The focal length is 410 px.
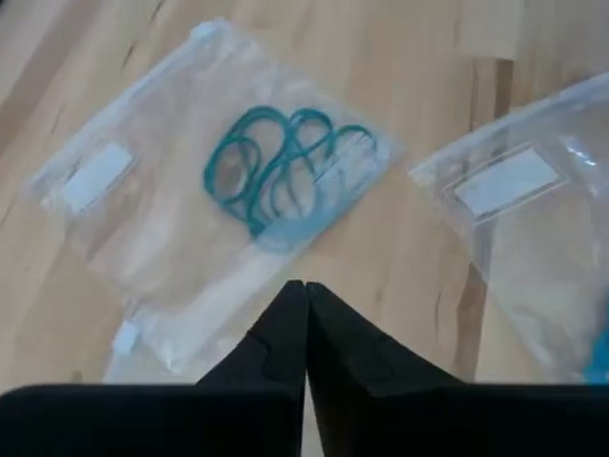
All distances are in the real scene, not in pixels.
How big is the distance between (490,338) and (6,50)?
1.158ft

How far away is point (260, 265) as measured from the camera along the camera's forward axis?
0.668ft

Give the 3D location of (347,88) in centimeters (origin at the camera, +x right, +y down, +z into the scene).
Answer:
(2.4, -8.1, 24.2)

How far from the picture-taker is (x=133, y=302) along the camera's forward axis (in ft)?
0.66

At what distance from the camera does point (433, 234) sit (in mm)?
207

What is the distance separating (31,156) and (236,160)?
13.1cm

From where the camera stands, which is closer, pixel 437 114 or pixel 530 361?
pixel 530 361

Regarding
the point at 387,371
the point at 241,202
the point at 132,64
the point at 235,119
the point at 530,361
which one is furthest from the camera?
the point at 132,64

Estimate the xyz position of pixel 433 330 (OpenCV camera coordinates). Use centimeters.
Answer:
(5.7, 4.6, 19.0)

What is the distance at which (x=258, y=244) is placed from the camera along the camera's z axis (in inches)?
8.18

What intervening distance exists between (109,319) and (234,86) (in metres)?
0.15

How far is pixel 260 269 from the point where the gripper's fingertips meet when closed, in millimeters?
96

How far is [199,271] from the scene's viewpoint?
20.4 centimetres

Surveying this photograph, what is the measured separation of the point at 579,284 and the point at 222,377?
0.630 feet

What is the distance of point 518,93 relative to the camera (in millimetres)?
235

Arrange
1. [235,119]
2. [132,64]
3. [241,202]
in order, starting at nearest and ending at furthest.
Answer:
[241,202], [235,119], [132,64]

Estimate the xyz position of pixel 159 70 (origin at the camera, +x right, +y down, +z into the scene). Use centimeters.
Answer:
(-9.4, -10.2, 25.7)

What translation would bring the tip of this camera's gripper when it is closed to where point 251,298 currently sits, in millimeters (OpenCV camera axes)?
(-26, 14, 88)

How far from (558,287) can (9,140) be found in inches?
12.45

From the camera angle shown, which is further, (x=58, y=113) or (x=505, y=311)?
(x=58, y=113)

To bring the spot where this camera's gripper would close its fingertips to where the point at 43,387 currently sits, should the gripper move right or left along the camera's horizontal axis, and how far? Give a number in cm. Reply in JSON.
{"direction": "left", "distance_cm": 2.2}

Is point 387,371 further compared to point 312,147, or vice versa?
point 312,147

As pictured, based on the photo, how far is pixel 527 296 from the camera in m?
0.19

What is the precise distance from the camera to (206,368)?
0.19 meters

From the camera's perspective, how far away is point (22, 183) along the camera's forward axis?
231 mm

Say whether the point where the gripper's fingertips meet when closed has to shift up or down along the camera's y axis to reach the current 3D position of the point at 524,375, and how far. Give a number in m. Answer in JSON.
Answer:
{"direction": "down", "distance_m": 0.042}

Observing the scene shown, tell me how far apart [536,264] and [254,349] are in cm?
17.5
